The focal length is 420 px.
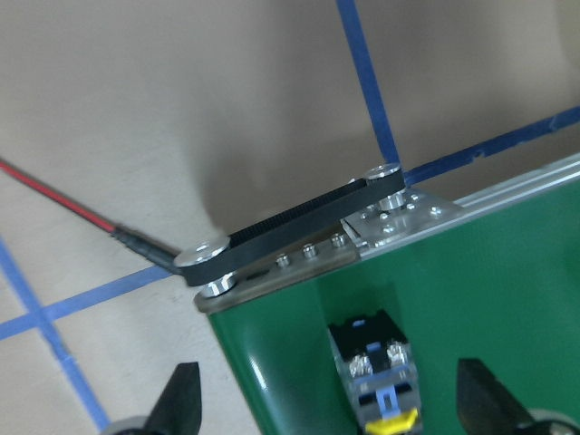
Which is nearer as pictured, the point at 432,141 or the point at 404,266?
the point at 404,266

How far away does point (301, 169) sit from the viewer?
0.26 meters

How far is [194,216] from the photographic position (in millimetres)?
258

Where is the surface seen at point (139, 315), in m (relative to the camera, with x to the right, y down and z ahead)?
(-0.100, 0.064, 0.269)

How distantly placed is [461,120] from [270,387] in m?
0.19

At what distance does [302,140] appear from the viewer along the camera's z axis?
0.833ft

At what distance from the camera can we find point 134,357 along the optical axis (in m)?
0.28

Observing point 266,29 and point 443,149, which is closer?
point 266,29

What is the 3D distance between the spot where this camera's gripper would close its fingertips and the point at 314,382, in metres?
0.06

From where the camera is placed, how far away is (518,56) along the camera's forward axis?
0.841 feet

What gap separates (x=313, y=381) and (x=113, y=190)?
0.16 meters

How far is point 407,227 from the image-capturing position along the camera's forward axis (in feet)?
0.68

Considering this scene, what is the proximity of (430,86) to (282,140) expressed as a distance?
0.316 feet

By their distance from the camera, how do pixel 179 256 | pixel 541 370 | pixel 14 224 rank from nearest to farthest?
pixel 179 256
pixel 541 370
pixel 14 224

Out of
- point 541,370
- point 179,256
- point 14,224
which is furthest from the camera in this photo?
point 14,224

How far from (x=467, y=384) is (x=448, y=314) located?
3.10 inches

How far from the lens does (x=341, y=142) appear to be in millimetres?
257

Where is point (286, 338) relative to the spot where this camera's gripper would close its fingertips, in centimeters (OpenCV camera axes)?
(-1.5, 0.1, 4.4)

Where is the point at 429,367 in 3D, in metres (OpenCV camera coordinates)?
(0.070, 0.078, 0.218)

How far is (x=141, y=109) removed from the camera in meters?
0.24

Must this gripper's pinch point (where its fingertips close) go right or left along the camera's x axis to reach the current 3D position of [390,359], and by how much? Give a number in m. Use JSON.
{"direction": "right", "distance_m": 0.032}

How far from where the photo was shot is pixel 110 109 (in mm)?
237

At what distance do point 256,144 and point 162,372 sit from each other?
16.4cm

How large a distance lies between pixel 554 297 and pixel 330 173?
13.9cm

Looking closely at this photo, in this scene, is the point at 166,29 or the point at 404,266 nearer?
the point at 404,266

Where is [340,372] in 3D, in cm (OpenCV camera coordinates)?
(2.3, 7.6, 20.4)

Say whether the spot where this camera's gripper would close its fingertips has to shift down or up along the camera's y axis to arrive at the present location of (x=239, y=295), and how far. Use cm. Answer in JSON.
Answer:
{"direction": "up", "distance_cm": 2.1}
